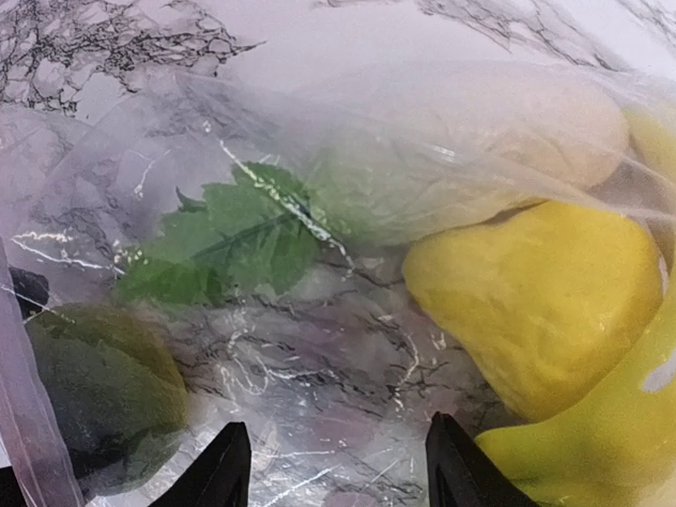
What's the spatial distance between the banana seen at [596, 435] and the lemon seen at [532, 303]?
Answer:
3.9 centimetres
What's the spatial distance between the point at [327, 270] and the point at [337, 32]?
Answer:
11.0 centimetres
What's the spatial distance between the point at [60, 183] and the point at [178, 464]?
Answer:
14.9 centimetres
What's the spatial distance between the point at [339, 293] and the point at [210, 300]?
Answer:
5.1 centimetres
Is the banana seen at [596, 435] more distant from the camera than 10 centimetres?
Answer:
no
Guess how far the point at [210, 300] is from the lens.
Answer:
10.7 centimetres
